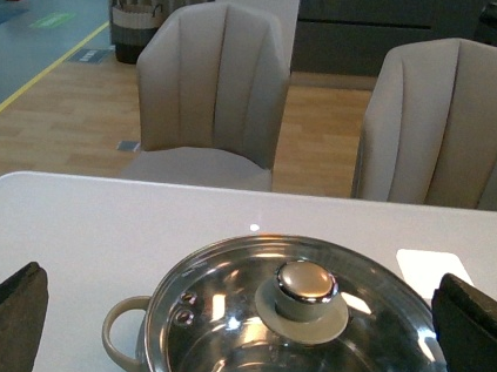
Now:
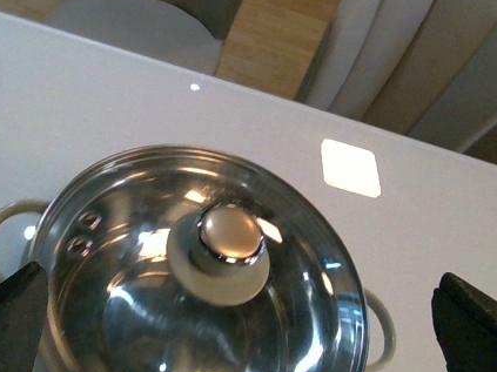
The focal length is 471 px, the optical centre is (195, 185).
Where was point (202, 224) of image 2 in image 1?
[280, 276]
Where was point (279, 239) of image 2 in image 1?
[355, 299]
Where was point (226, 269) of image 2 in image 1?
[309, 313]
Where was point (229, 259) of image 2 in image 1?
[309, 299]
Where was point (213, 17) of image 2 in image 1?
[256, 151]
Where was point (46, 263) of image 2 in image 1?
[159, 341]
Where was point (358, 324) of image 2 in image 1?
hidden
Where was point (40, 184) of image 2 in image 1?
hidden
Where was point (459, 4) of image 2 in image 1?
[478, 88]
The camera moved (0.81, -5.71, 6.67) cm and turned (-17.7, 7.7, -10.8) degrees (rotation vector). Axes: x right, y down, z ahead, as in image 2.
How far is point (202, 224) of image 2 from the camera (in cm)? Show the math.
Match in image 1: (280, 276)
Lens distortion: small
With the camera's turn undone = (280, 276) rotated by (17.7, -7.7, 10.8) degrees = (211, 138)
Shift in y = 138 − 224 = -86 px
Pixels from centre = 138 − 185 = -47 px
Depth = (focal length × move down − pixels from centre × move ahead) / shift = (471 × (-5.71) − (-47) × 6.67) / (-86) = (-2689.41 − (-313.49)) / (-86) = -2375.92 / (-86) = 27.6 cm
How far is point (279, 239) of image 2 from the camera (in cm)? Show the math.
Match in image 1: (355, 299)
Lens distortion: small
With the camera's turn undone = (355, 299) rotated by (17.7, -7.7, 10.8) degrees = (274, 171)
Shift in y = 171 − 239 = -68 px
Pixels from centre = 171 − 185 = -14 px
Depth = (focal length × move down − pixels from centre × move ahead) / shift = (471 × (-5.71) − (-14) × 6.67) / (-68) = (-2689.41 − (-93.38)) / (-68) = -2596.03 / (-68) = 38.2 cm
